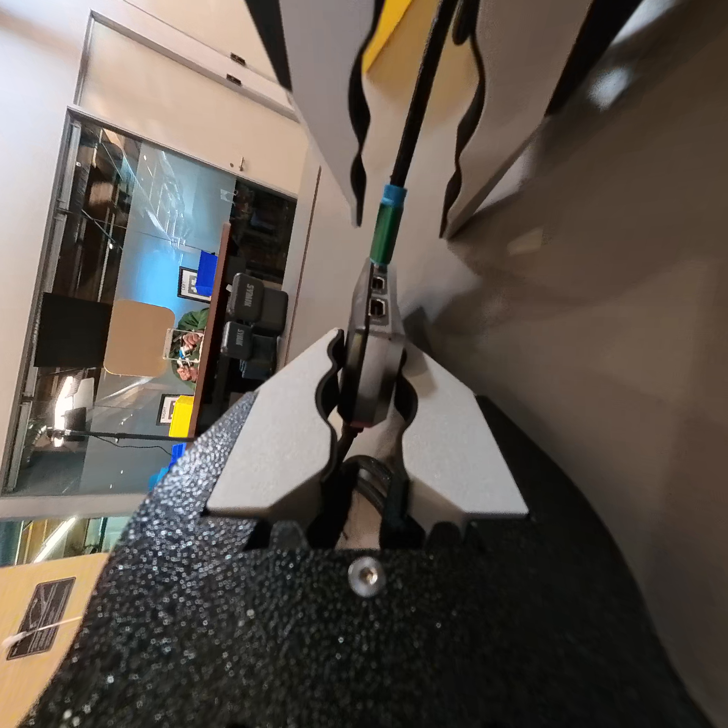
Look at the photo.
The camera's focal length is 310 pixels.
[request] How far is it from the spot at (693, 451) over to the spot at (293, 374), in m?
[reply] Around 0.102 m
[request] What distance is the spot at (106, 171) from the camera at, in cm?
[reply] Around 309.5 cm
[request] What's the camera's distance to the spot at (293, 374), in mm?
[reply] Around 102 mm
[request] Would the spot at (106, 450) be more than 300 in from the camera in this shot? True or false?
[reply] False
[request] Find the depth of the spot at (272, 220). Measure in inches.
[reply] Around 150.2 in
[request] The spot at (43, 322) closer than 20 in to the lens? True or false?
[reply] False
